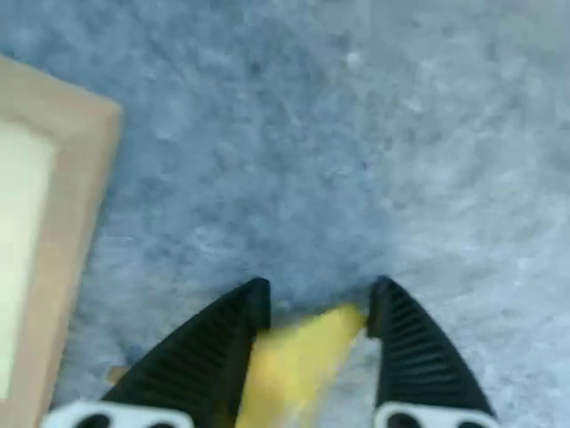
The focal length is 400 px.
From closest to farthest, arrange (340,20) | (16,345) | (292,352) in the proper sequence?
(340,20), (292,352), (16,345)

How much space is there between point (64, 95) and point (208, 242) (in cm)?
5.0

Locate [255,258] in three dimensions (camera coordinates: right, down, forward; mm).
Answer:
(-11, 13, 116)

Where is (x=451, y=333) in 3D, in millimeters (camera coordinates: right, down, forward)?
(48, 37, 125)

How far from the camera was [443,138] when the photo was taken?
0.098 metres

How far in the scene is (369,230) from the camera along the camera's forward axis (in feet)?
0.361

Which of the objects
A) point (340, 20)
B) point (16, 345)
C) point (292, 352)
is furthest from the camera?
point (16, 345)

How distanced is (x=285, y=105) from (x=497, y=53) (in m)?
0.048

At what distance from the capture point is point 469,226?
0.355ft

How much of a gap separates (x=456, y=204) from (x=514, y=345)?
0.055m

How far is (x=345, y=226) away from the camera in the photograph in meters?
0.110

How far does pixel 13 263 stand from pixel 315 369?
93 mm

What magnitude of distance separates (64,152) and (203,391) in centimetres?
6.3

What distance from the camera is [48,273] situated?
109 mm

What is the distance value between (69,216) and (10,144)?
2.3cm

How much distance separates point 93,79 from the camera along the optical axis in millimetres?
95

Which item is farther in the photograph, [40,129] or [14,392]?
[14,392]

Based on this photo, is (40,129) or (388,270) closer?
(40,129)

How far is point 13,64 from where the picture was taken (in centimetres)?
8.9

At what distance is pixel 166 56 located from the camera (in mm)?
92

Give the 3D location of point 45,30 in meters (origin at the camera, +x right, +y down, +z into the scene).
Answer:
(-0.057, -0.042, 0.091)

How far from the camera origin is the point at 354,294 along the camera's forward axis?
0.394 feet

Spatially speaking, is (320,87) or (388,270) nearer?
(320,87)
